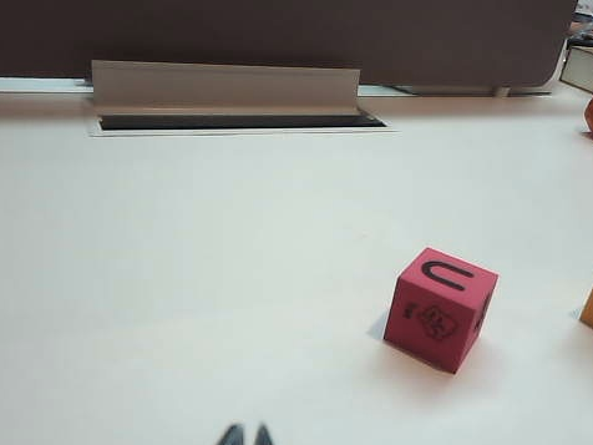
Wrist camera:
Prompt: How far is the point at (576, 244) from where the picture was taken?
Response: 53.2 centimeters

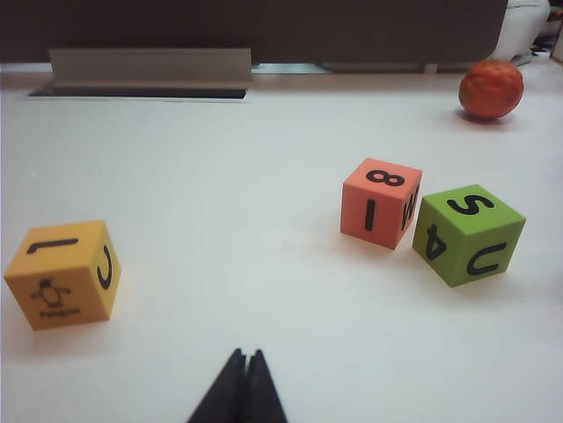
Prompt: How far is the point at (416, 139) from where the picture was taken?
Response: 50.2 centimeters

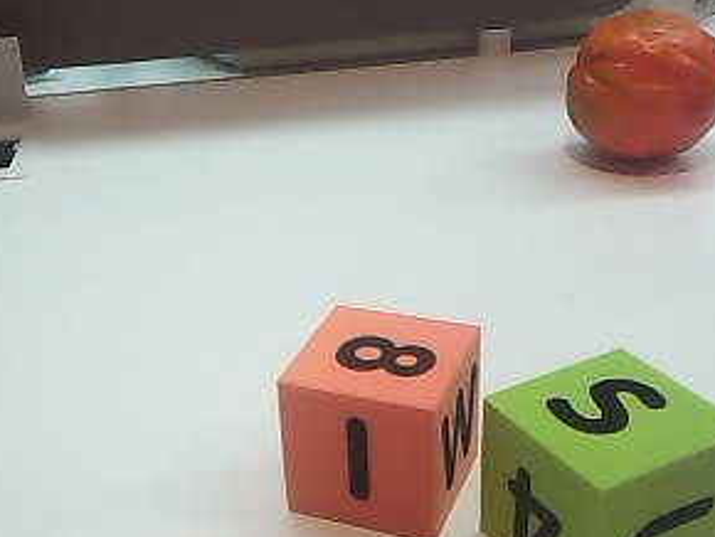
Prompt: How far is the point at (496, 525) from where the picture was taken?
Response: 34.2 centimeters

